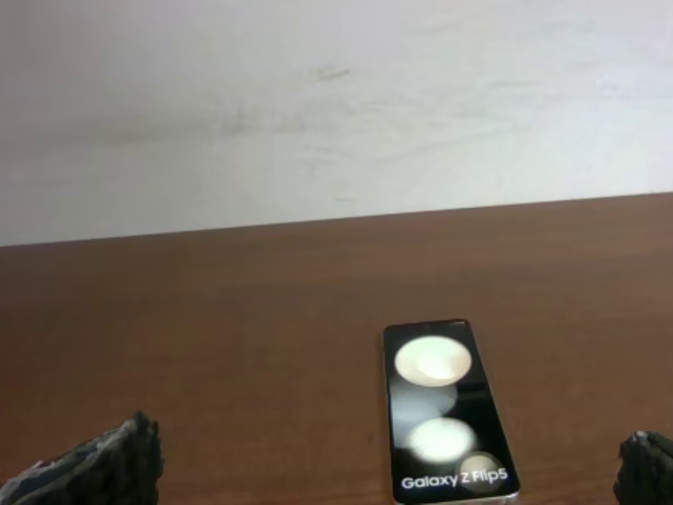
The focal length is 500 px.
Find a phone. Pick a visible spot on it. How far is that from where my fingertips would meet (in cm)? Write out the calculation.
Where the fingertips would meet: pixel (394, 455), depth: about 9.5 cm
Phone: pixel (452, 456), depth: about 29.6 cm
Ahead = object depth - fingertip depth = 29.6 - 9.5 = 20.1 cm
Right of the fingertips: about 3.2 cm
Down from the fingertips: about 7.2 cm
Straight-line distance = sqrt(ahead^2 + right^2 + down^2) = sqrt(20.1^2 + 3.2^2 + 7.2^2) = 21.6 cm
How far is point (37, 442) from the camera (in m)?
0.335
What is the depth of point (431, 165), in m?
0.600
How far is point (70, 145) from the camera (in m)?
0.572
